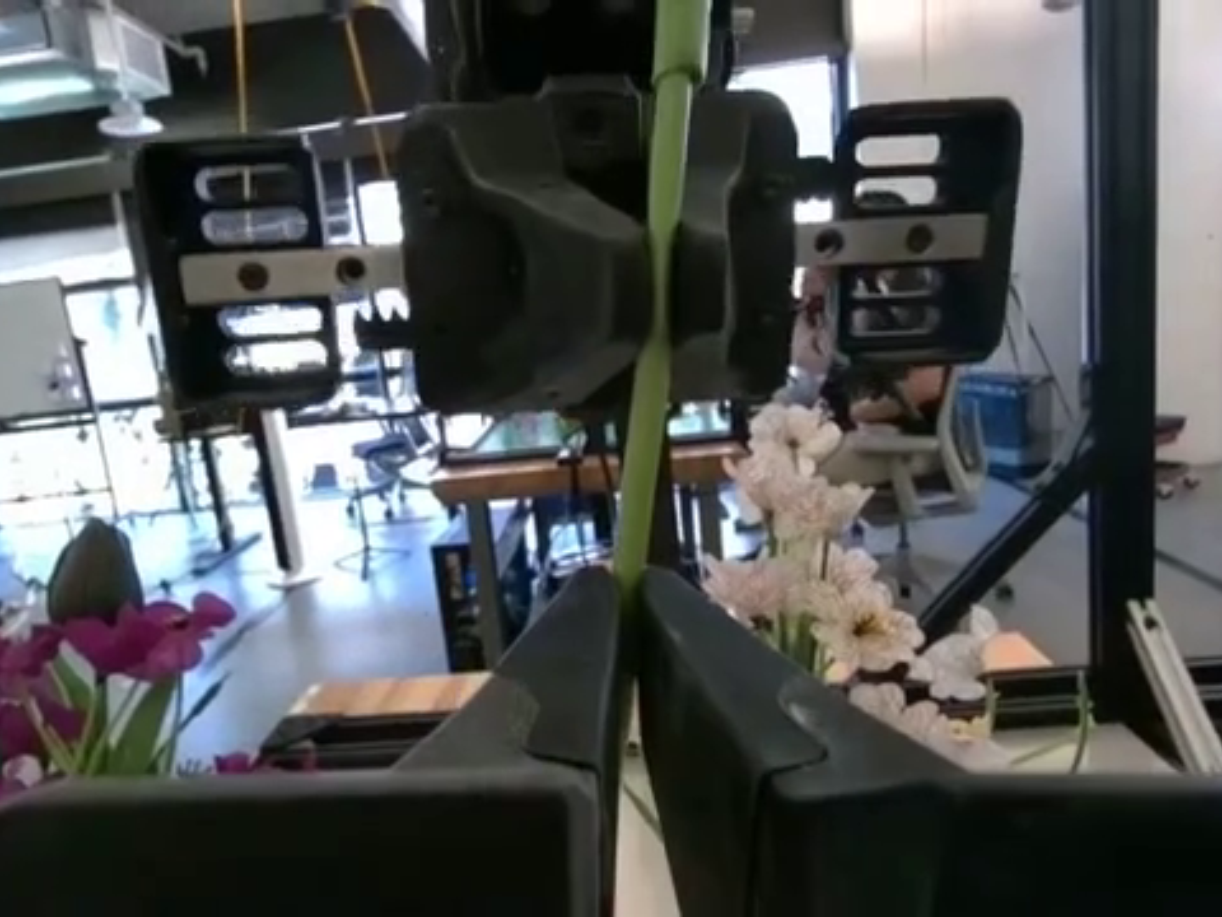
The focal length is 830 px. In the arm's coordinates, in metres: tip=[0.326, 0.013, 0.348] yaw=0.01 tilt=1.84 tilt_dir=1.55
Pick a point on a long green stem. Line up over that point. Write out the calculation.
Long green stem: at (658, 304)
Going straight down, the gripper lands at: (626, 610)
Offset right in the picture ≈ 0.009 m
Offset up in the picture ≈ 0.009 m
Picture right, in the arm's axes = (cos(yaw), sin(yaw)) = (cos(0.01), sin(0.01)) = (1.000, 0.010)
Picture up, in the arm's axes = (-sin(yaw), cos(yaw)) = (-0.010, 1.000)
Move = offset right * picture right + offset up * picture up = 0.009 * (1.000, 0.010) + 0.009 * (-0.010, 1.000) = (0.009, 0.009) m
Target = tip + move = (0.326, 0.013) + (0.009, 0.009) = (0.335, 0.022) m
Distance to move = sqrt(0.009^2 + 0.009^2) = 0.013 m
Already lined up (within 0.02 m)? 0.013 < 0.02, so yes
